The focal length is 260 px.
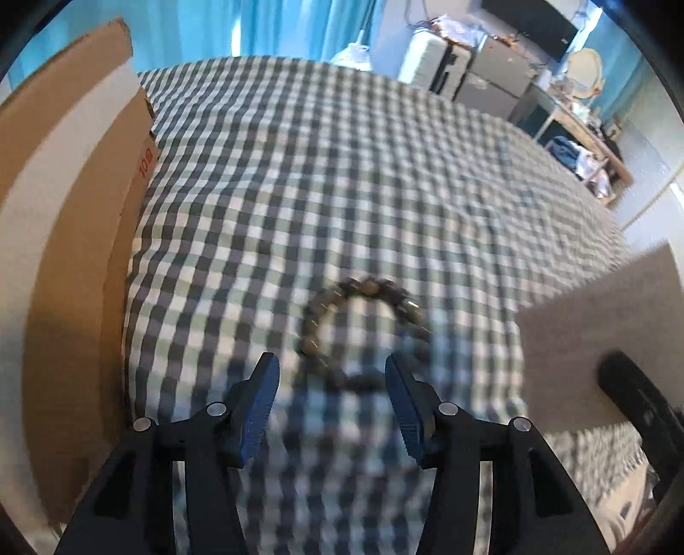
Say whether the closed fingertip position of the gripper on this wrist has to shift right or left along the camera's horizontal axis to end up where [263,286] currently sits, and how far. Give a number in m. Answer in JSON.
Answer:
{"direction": "left", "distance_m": 0.039}

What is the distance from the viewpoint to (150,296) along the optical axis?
12.7 cm

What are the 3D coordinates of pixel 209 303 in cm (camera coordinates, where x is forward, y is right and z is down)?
(13.5, -6.8, 0.7)

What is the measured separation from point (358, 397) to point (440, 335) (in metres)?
0.064

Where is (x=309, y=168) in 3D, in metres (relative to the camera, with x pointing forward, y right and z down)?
(0.185, -0.018, -0.094)

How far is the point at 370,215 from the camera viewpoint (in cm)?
17.8

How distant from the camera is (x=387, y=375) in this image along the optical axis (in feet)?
0.353

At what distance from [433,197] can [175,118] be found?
257mm

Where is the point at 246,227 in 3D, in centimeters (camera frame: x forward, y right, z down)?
(16.0, -5.6, -4.2)

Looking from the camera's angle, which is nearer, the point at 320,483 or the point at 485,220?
the point at 320,483

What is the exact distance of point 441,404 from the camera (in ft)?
0.248

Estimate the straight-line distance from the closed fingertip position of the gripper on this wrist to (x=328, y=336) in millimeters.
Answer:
16

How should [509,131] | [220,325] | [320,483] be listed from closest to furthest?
[320,483]
[220,325]
[509,131]

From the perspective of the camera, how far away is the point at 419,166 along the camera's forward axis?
0.205 metres

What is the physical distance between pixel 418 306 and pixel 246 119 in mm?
212

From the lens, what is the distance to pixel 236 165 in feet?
0.575

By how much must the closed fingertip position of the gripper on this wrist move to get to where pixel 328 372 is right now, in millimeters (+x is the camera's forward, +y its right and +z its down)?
(3, -2, 7)

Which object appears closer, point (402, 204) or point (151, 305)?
point (151, 305)

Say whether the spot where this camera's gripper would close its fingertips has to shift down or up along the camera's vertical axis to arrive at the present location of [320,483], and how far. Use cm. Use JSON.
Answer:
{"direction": "down", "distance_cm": 6.2}

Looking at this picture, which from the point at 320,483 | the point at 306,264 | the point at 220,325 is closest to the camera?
the point at 320,483

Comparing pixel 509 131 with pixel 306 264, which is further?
pixel 509 131

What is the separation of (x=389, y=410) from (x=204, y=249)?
0.473ft

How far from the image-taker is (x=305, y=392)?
126mm

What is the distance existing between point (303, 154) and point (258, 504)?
0.775 ft

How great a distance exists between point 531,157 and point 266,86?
0.334m

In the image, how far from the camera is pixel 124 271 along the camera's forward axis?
126mm

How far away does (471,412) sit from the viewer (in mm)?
135
